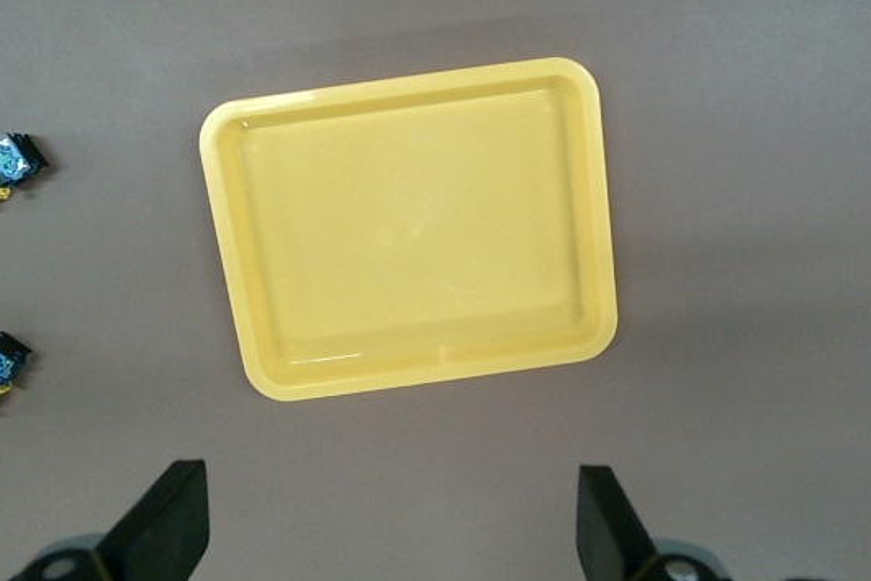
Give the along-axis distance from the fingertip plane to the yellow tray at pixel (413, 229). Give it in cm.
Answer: 40.8 cm
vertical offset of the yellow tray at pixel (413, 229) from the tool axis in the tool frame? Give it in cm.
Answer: up: 2.9 cm
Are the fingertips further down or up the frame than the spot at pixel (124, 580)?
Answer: up
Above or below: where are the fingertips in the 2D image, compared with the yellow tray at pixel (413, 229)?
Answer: below
